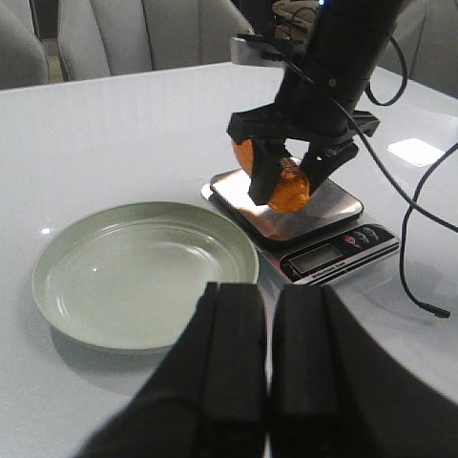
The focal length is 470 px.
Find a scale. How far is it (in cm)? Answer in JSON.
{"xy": [318, 243], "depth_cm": 48.0}
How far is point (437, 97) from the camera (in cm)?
94.7
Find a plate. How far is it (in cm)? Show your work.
Position in the image: (120, 279)
Edge pixels: (60, 330), (215, 213)
Size in pixels = sqrt((215 - 60)^2 + (330 - 213)^2) = 194 px
Physical size ≈ 18.9 cm
Distance from the camera = focal length * physical size / size in pixels = 470 * 18.9 / 194 = 45.8 cm
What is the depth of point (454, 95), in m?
1.127
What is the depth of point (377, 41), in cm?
35.1
